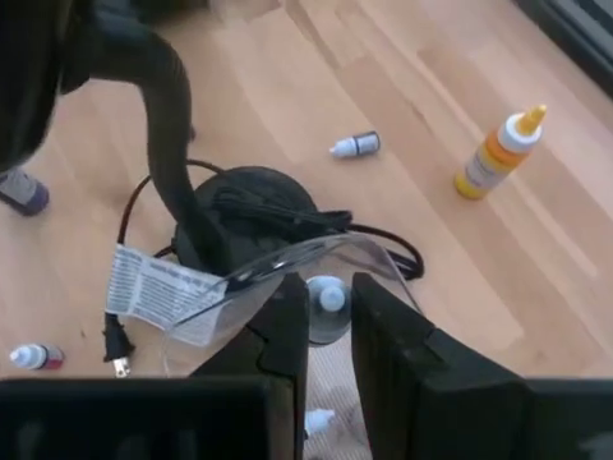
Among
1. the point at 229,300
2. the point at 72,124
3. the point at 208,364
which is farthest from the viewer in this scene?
the point at 72,124

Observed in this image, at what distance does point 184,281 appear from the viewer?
0.319m

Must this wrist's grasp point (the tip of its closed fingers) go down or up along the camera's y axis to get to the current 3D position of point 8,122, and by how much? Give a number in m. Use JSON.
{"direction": "up", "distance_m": 0.050}

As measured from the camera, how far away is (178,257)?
0.346 m

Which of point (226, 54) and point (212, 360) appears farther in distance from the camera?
point (226, 54)

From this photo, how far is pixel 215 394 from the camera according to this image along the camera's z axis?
0.113 feet

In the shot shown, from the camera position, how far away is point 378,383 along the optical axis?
79 millimetres

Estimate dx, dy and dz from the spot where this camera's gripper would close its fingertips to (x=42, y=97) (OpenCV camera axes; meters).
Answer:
(-0.086, -0.058, 0.012)

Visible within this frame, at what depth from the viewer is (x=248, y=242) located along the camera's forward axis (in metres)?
0.344

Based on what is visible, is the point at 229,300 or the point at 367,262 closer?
the point at 229,300

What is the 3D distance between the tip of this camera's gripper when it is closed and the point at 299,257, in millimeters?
180

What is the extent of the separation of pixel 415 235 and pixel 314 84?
0.192 meters

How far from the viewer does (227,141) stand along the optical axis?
1.356 ft

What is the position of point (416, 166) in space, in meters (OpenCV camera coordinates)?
(0.108, -0.062, 0.409)

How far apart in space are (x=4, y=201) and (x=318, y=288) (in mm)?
367

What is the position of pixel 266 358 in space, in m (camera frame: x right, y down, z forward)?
(-0.006, 0.020, 0.063)

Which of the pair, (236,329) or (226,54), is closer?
(236,329)

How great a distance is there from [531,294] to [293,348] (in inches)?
14.15

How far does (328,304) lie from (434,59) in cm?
43.1

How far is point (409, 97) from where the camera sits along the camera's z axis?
17.23 inches

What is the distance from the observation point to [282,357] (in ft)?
0.209

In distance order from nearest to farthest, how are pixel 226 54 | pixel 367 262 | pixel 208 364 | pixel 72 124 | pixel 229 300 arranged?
pixel 208 364
pixel 229 300
pixel 367 262
pixel 72 124
pixel 226 54

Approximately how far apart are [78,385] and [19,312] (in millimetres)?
393

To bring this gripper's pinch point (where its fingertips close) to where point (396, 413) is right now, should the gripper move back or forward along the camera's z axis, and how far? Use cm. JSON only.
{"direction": "back", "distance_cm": 4.0}

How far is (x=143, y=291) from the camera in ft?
1.050

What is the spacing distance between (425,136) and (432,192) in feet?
0.206

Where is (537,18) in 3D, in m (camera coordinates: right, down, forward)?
(0.263, -0.242, 0.478)
